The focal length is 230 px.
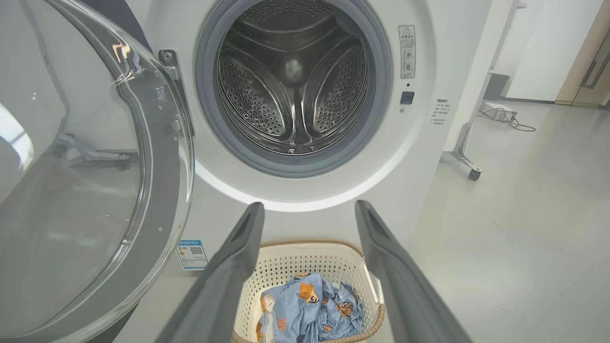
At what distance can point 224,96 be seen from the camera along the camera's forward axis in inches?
16.13

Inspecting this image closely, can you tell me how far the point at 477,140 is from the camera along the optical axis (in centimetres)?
154.9

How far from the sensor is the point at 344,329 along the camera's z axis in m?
0.453

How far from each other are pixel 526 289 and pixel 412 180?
494mm

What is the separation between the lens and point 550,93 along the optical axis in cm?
251.4

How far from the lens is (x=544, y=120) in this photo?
2.050m

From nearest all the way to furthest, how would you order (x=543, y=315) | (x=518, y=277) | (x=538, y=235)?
(x=543, y=315), (x=518, y=277), (x=538, y=235)

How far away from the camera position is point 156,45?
34.4 cm

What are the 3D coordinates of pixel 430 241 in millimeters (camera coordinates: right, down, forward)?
(407, 190, 756)

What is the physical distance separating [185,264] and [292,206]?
0.323 metres

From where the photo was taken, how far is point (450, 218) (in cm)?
85.6

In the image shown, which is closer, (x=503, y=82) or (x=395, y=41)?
(x=395, y=41)

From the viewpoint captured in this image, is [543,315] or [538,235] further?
[538,235]

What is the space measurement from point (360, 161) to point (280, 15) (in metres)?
0.294

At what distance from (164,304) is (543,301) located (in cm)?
96.0

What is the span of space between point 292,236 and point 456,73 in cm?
45.1

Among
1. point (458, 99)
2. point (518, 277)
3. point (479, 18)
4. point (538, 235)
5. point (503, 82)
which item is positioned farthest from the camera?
point (503, 82)

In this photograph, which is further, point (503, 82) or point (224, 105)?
point (503, 82)

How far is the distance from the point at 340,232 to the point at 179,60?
46.4 centimetres

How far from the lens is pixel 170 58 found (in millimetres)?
356

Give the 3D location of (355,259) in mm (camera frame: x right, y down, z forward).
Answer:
(115, 175, 535)

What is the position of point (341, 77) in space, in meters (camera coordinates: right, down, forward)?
(0.065, -0.188, 0.411)

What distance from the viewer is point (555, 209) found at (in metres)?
0.916
